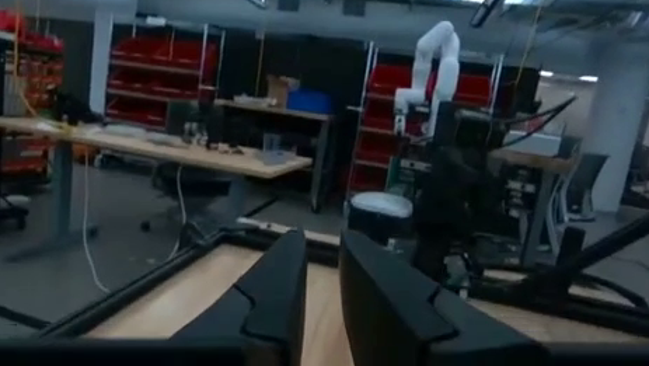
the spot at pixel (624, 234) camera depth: 2.3 feet
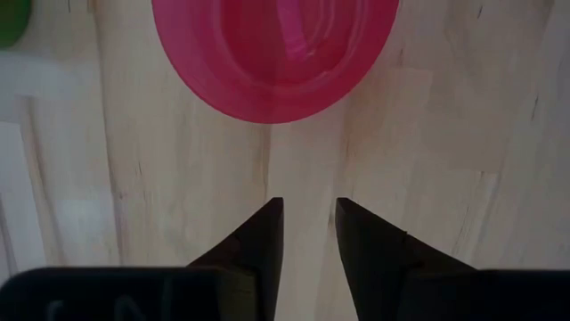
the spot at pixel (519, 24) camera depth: 0.5 feet
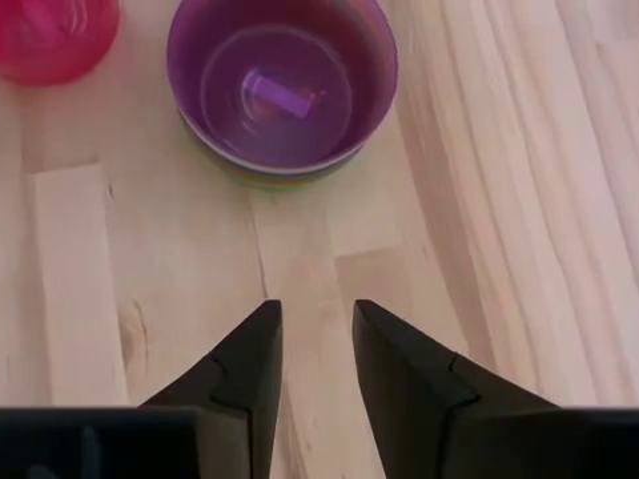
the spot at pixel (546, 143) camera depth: 1.1 feet
